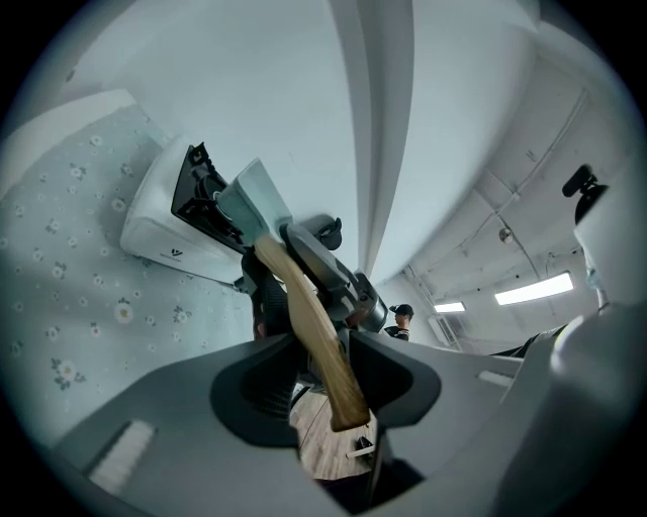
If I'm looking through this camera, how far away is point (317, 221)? Roughly 0.921 m
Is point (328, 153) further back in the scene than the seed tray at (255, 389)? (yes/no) No seed tray in view, so I can't say.
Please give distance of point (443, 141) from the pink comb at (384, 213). I don't see any pink comb in this image.
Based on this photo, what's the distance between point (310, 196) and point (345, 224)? Roughly 0.433 m
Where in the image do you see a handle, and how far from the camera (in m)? (313, 324), 0.086 m
